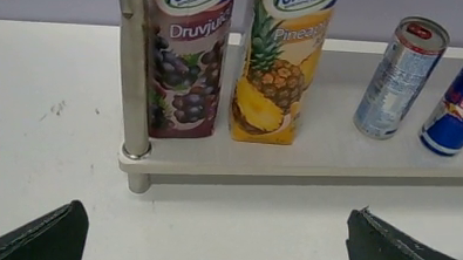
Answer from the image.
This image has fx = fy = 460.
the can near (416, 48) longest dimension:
13.7 cm
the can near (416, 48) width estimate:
4.8 cm
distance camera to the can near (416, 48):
43.3 cm
